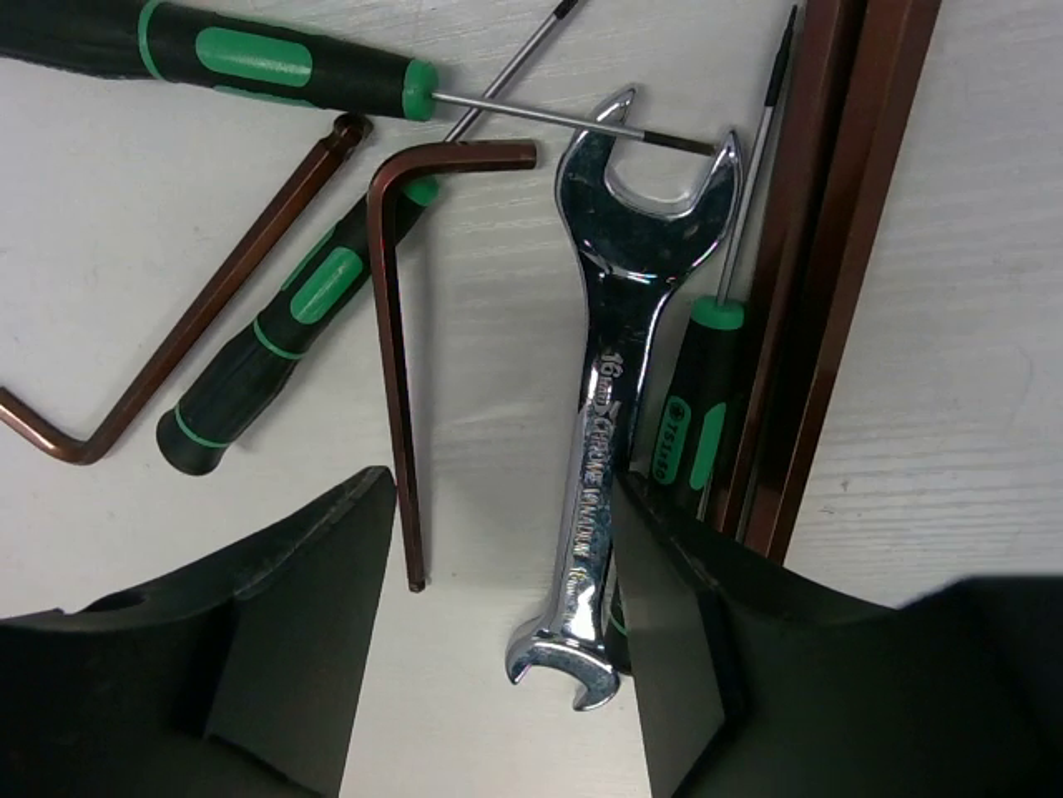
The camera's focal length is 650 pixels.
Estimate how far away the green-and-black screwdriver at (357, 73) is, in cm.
10.8
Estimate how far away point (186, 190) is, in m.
0.137
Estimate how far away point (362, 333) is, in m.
0.147
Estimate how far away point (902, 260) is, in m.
0.116
